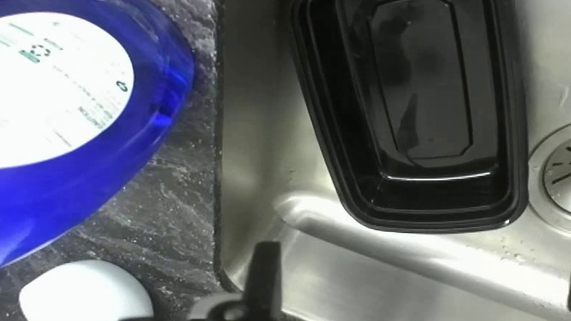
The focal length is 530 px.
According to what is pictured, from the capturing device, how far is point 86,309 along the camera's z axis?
1.561ft

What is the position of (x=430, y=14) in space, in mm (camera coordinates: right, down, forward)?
(106, -106, 389)

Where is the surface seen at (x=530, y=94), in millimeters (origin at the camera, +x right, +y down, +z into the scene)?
(184, -50, 392)

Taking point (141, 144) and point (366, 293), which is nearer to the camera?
point (141, 144)

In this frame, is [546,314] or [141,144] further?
[546,314]

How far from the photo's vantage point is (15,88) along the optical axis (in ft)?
0.804

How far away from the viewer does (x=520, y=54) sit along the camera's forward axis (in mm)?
379

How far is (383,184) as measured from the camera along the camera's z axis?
1.564 ft

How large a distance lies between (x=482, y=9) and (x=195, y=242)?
0.275 metres

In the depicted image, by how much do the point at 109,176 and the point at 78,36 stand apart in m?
0.071

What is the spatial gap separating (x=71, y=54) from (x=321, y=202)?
302 millimetres

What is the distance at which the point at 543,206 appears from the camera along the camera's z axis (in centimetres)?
43.3

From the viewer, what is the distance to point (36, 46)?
26.2 cm

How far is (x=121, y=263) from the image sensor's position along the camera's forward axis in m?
0.485

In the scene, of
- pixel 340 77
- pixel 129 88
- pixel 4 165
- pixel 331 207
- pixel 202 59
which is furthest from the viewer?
pixel 331 207

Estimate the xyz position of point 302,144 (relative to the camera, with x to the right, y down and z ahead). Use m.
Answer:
(0.017, -0.014, 0.489)

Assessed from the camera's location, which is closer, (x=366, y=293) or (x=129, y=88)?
(x=129, y=88)

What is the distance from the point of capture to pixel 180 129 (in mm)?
364

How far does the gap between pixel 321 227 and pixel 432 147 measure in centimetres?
13.8

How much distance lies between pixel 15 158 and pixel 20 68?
0.044 m

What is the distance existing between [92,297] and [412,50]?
0.341 meters

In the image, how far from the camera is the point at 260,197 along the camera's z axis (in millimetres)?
473

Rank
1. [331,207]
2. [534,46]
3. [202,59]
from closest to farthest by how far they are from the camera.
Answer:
[202,59], [534,46], [331,207]
